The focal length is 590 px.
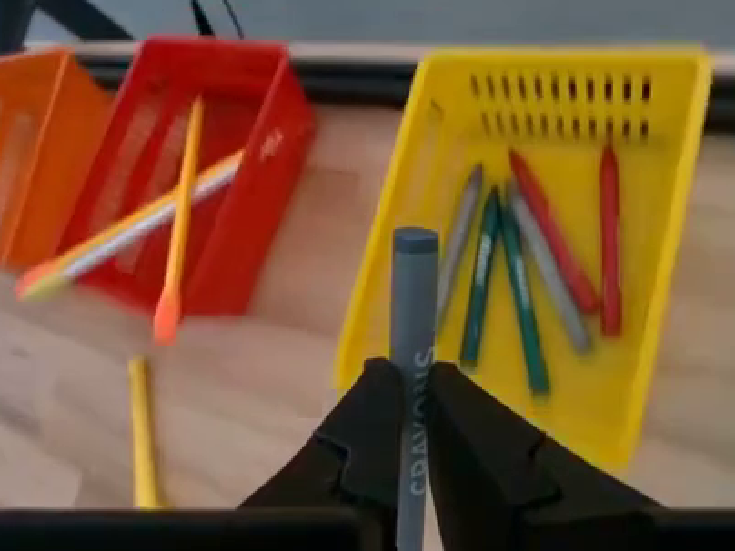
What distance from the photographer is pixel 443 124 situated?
27.3 cm

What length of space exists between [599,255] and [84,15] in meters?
0.488

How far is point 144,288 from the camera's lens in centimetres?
33.2

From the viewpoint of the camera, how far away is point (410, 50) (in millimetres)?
324

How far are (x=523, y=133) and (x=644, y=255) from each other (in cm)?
8.0

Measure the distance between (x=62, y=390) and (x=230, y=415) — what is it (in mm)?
138

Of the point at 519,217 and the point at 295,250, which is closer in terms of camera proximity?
the point at 519,217

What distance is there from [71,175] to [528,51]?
301mm

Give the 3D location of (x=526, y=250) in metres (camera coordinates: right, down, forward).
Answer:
(0.073, -0.012, 0.273)

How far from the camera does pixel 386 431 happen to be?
0.252ft

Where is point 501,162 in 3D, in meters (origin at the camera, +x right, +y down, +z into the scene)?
(0.065, -0.055, 0.289)

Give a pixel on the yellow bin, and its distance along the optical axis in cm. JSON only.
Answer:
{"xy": [657, 86], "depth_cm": 23.0}

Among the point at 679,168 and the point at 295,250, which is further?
the point at 295,250

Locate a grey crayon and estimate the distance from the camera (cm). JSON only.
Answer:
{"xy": [413, 346], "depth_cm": 9.8}

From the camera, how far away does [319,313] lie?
1.036 ft

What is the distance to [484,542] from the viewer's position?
72 millimetres

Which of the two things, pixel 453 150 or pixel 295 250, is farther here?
pixel 295 250

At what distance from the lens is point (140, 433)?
33.5 cm

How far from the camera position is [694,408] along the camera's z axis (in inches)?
9.12
